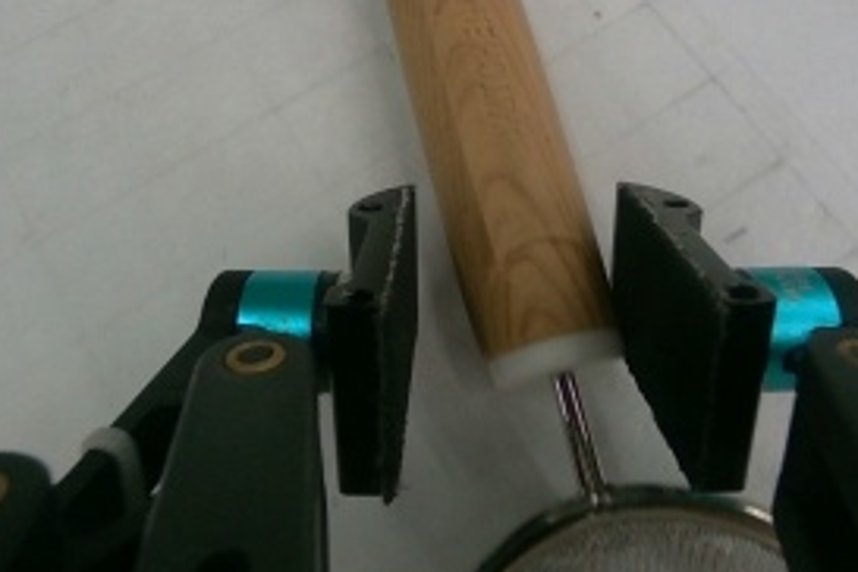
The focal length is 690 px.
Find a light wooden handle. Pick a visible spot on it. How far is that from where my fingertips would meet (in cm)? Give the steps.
Where the fingertips would meet: pixel (499, 256), depth ~ 11.2 cm
Light wooden handle: pixel (488, 127), depth ~ 10.8 cm
Forward = object depth - fingertip depth = 10.8 - 11.2 = -0.4 cm
Right of the fingertips ~ -0.2 cm
Down from the fingertips ~ -2.1 cm
Total distance = sqrt(forward**2 + right**2 + down**2) = sqrt((-0.4)**2 + (-0.2)**2 + (-2.1)**2) = 2.1 cm
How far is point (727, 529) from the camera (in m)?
0.09
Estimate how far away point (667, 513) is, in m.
0.09
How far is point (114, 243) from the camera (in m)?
0.12
